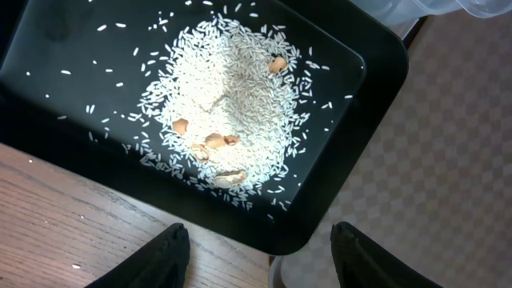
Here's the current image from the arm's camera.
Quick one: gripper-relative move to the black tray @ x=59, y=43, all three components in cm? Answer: Left by 14.4 cm / up by 5.6 cm / forward by 12.9 cm.
